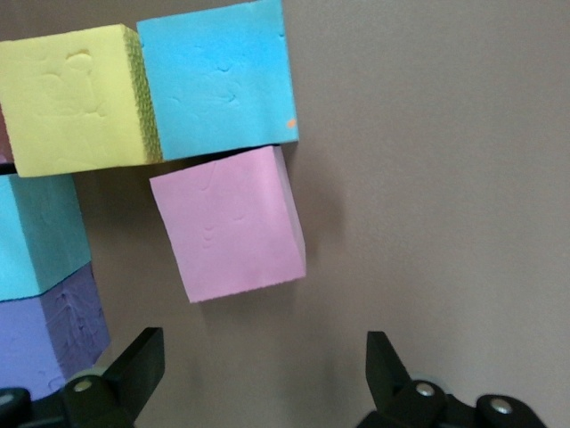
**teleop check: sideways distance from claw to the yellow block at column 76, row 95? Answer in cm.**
8.3 to the left

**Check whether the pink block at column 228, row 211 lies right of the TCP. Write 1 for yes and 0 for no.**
0

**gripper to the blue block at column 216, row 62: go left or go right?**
left

